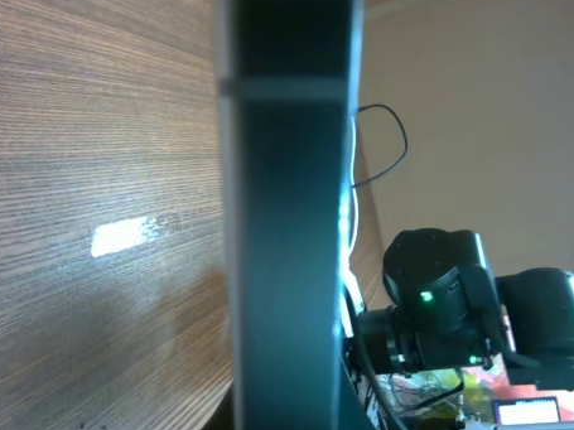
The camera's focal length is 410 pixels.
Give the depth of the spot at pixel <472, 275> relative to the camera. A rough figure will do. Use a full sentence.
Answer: Seen from the camera, the spot at pixel <472, 275> lies at a depth of 275 millimeters.
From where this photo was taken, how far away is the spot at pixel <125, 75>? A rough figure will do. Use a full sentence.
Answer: The camera is separated from the spot at pixel <125, 75> by 305 millimeters.
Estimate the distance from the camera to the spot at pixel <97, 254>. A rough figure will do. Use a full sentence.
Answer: In camera coordinates, the spot at pixel <97, 254> has a depth of 255 millimeters.
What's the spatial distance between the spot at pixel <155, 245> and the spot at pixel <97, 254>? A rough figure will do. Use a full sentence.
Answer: From the spot at pixel <155, 245> to the spot at pixel <97, 254> it is 51 millimeters.
